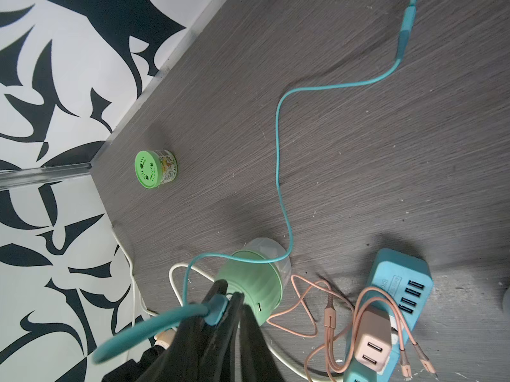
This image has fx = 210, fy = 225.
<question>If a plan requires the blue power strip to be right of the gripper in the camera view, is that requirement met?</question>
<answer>yes</answer>
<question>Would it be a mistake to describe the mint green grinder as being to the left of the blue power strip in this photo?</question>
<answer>no</answer>
